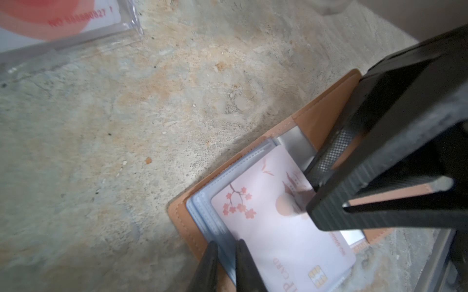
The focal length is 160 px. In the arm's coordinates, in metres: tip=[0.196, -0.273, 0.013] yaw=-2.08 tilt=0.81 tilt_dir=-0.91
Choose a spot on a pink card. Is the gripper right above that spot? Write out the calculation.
Pink card: at (266, 227)
Where the gripper would land: (226, 245)
Gap right in the picture: about 0.020 m
Gap up in the picture: about 0.010 m
Picture right, in the arm's axes = (cos(yaw), sin(yaw)) = (cos(-2.08), sin(-2.08)) = (-0.487, -0.873)
Picture up, in the arm's axes = (-sin(yaw), cos(yaw)) = (0.873, -0.487)
Move = gap right * picture right + gap up * picture up = 0.020 * (-0.487, -0.873) + 0.010 * (0.873, -0.487) = (-0.001, -0.022) m
Target = tip + move = (0.196, -0.273) + (-0.001, -0.022) = (0.195, -0.295) m
Length of the move = sqrt((-0.001)^2 + (-0.022)^2) = 0.022 m
Lined up (within 0.02 m)? 0.022 >= 0.02, so no
